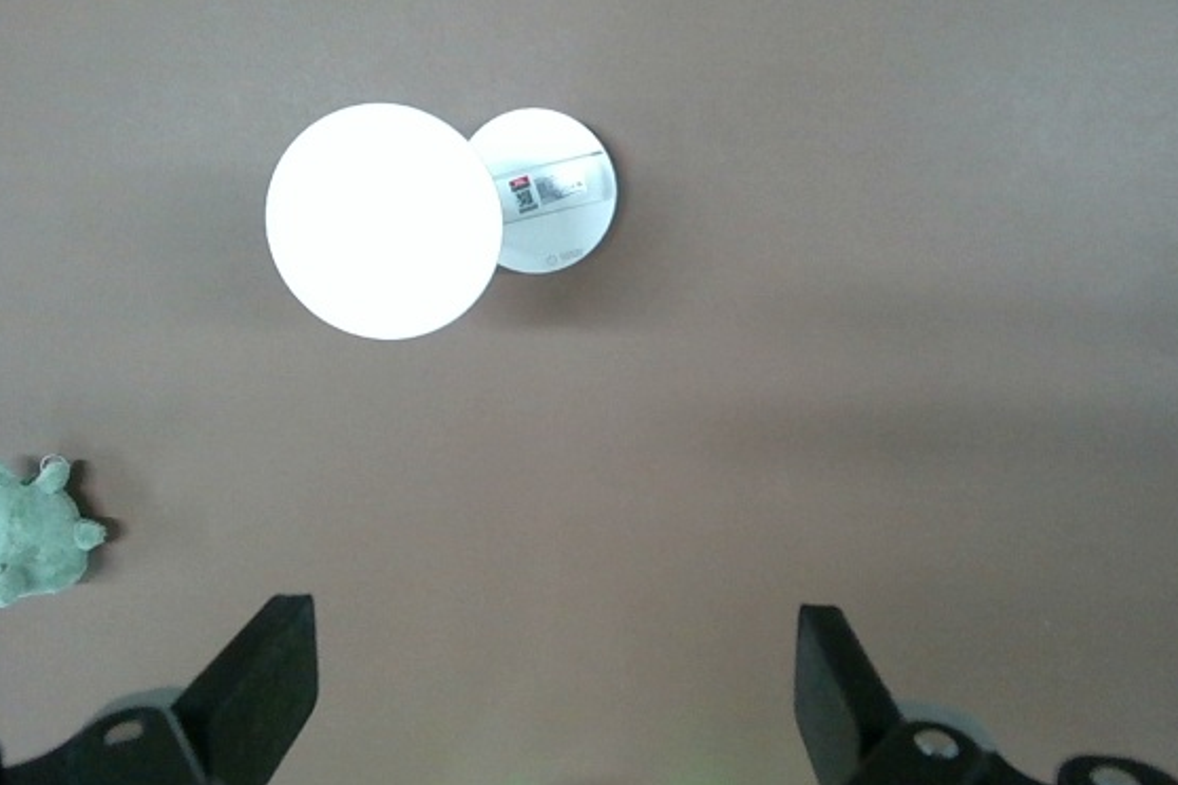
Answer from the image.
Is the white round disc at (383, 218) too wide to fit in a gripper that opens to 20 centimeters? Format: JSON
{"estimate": false}
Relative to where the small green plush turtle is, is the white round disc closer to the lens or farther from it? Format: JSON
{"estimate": "closer"}
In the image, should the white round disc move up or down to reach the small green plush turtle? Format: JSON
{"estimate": "down"}
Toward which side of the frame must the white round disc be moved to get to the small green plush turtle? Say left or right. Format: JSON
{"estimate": "left"}
